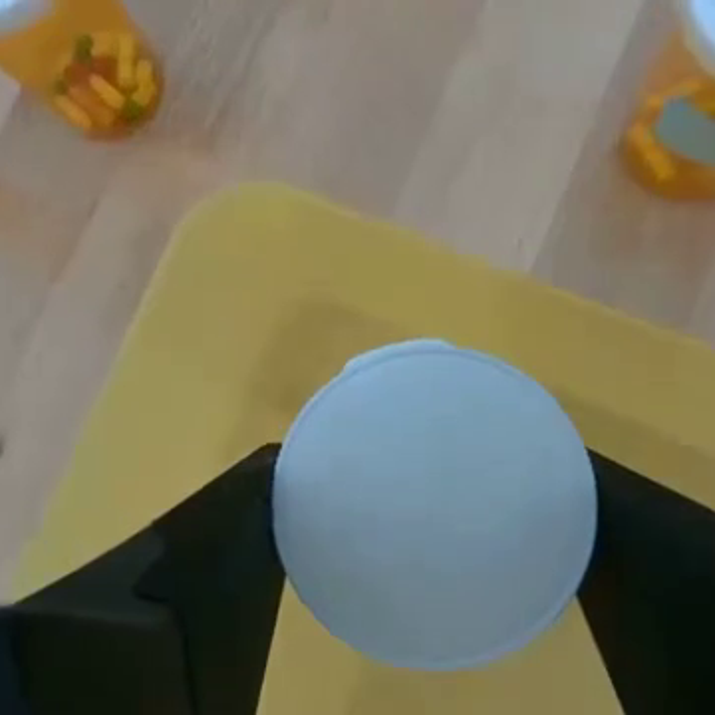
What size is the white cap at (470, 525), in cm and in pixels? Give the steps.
True size ≈ 4.5 cm
Edges: (288, 434), (579, 580)
Size in the image = sqrt((579 - 288)^2 + (580 - 434)^2) = 326 px
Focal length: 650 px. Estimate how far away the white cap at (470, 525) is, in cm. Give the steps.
Distance = focal length * true size / size in the image = 650 * 4.5 / 326 = 9.0 cm
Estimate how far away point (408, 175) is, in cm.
20.1
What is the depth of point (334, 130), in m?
0.207
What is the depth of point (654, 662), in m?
0.076
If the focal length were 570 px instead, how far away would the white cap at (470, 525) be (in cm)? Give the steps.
Distance = focal length * true size / size in the image = 570 * 4.5 / 326 = 7.9 cm
